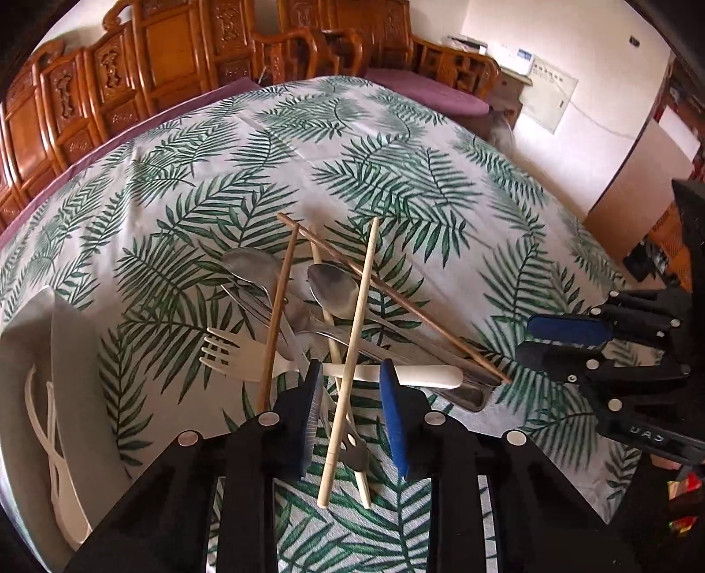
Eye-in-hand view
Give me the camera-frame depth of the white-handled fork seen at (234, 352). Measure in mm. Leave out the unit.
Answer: 147
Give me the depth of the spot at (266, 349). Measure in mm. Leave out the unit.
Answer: 140
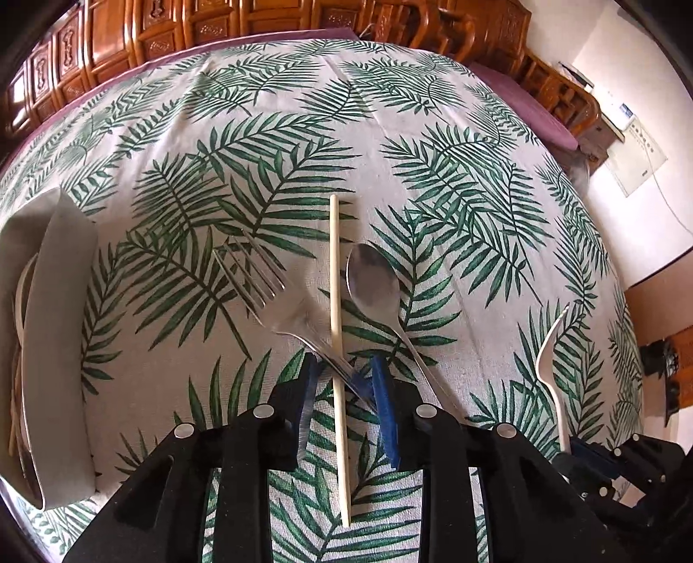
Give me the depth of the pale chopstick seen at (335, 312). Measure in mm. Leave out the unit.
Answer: 140
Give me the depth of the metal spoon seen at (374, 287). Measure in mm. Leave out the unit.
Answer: 141
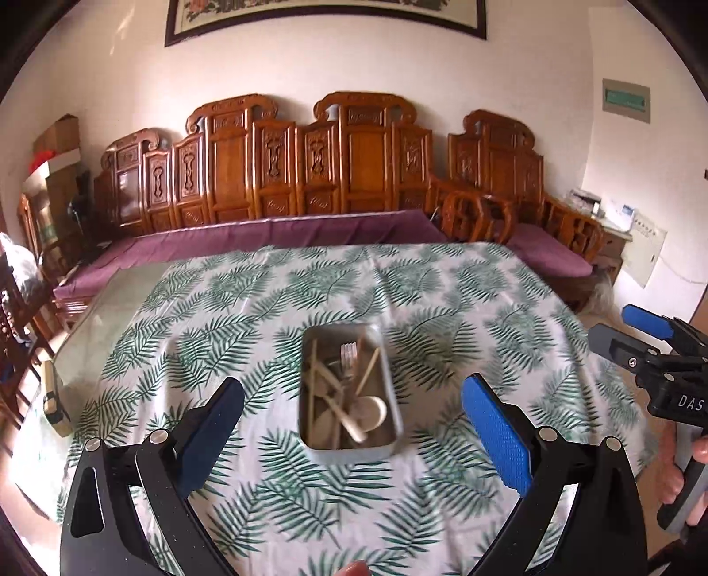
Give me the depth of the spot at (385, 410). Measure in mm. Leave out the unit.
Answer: 343
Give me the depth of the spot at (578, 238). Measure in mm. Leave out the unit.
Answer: 1095
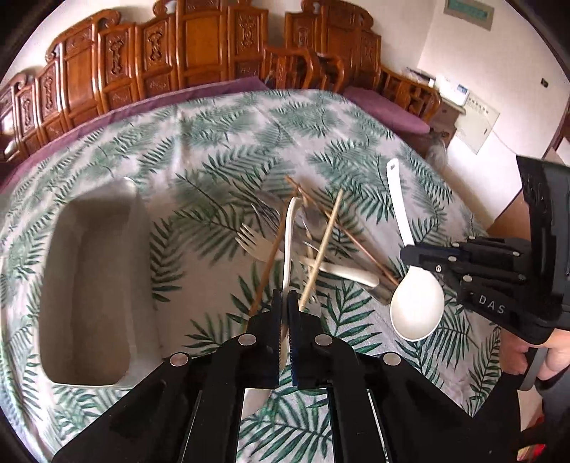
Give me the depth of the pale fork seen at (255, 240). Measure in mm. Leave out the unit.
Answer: 228
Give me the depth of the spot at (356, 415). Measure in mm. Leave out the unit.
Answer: 44
